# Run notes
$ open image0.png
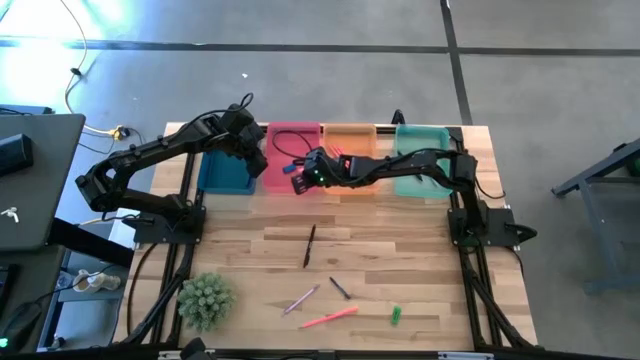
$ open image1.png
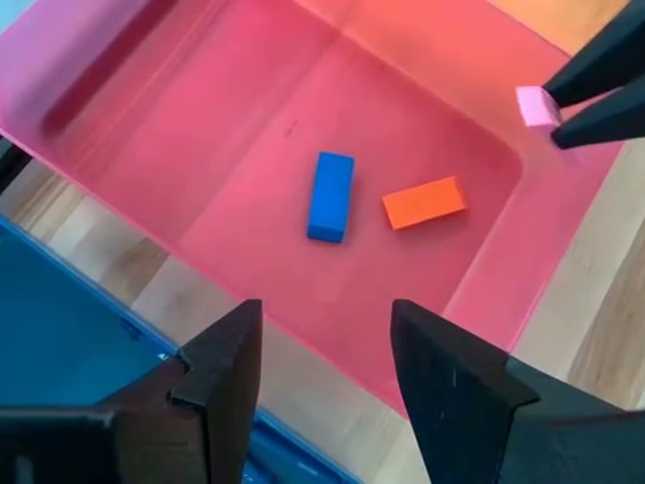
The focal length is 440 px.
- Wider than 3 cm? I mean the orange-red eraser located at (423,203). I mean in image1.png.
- No
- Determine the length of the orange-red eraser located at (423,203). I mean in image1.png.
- 4.7 cm
